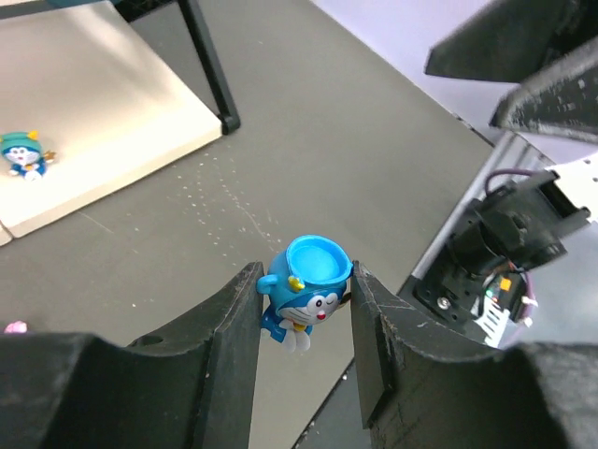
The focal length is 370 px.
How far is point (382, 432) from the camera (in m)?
0.079
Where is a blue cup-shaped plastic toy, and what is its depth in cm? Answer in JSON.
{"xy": [306, 292], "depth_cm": 12.1}
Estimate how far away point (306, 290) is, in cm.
12.1
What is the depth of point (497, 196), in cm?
37.3
